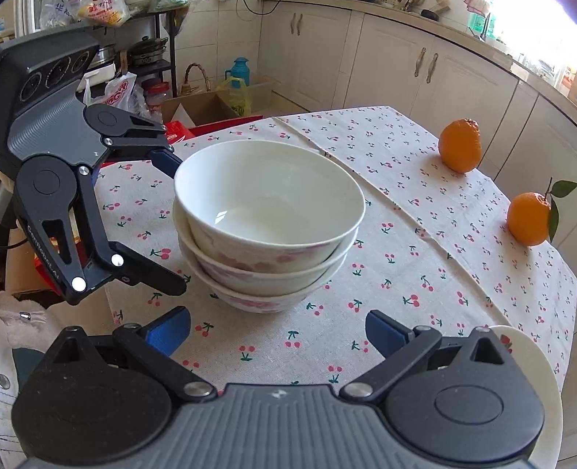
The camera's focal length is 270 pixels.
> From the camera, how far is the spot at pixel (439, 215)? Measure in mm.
311 millimeters.
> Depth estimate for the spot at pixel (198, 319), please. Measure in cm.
18.3 centimeters.
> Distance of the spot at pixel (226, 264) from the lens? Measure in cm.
13.0 centimeters.
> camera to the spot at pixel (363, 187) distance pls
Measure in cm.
31.8 centimeters.
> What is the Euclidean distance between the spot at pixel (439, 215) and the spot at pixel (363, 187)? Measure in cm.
10.8 centimeters.
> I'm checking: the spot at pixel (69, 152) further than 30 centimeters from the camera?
No.
